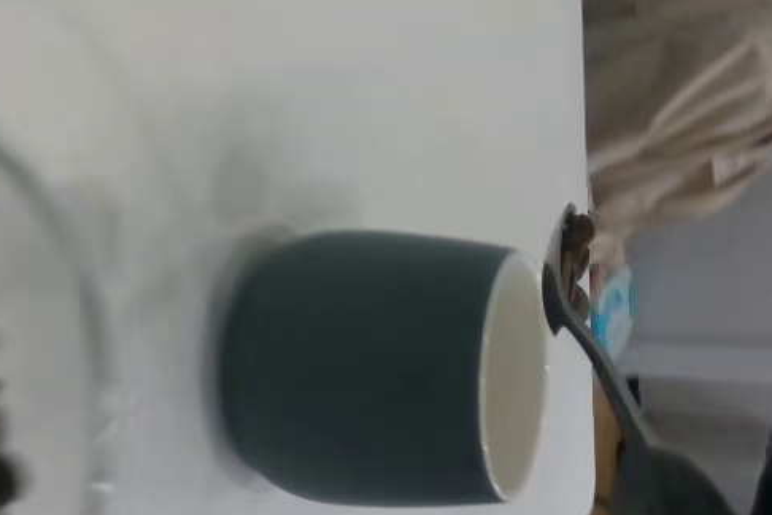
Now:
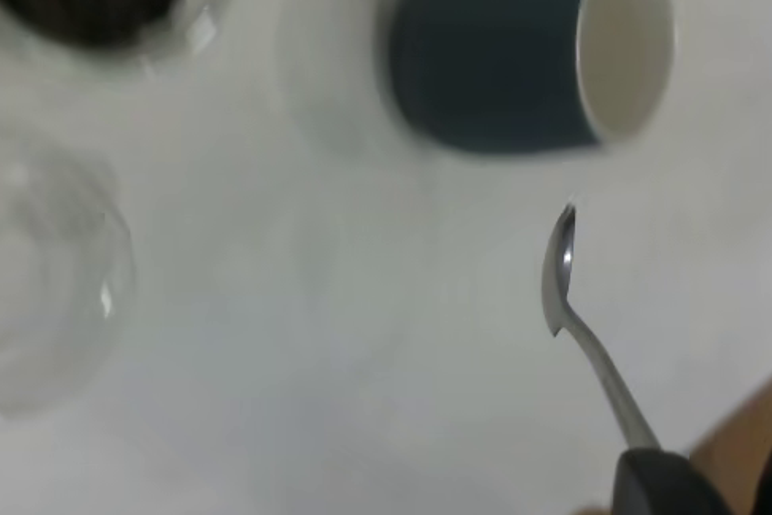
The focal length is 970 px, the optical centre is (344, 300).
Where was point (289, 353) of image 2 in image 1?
out of view
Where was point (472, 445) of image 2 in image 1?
out of view
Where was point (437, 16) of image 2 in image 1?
[285, 356]
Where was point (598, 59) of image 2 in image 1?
[492, 416]
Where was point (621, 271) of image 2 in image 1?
out of view
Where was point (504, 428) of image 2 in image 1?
out of view
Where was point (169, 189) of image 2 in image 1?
out of view
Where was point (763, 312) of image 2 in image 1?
out of view
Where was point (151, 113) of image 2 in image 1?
out of view
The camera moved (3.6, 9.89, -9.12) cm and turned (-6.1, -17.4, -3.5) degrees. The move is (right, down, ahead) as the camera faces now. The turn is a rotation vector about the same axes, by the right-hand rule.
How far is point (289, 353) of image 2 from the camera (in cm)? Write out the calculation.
In image 1: out of view, so can't triangulate
Depth ≈ 38.7 cm
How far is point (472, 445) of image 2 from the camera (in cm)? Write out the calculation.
In image 1: out of view, so can't triangulate
Depth ≈ 49.2 cm
